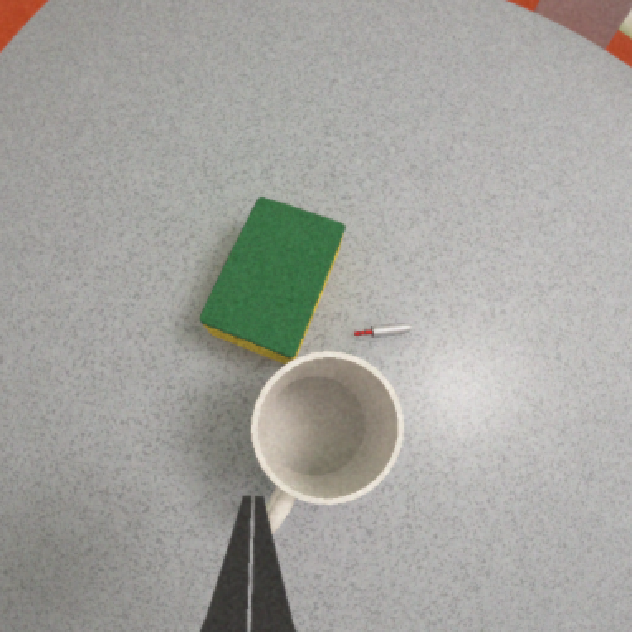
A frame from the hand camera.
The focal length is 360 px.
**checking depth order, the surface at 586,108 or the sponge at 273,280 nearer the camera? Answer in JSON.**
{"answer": "sponge at 273,280"}

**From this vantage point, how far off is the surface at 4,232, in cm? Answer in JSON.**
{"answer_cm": 28.2}

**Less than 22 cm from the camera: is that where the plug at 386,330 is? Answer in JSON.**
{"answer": false}

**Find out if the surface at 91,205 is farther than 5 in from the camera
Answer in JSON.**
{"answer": true}

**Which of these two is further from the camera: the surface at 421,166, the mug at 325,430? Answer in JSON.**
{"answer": "surface at 421,166"}

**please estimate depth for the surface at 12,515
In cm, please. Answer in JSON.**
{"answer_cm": 20.6}

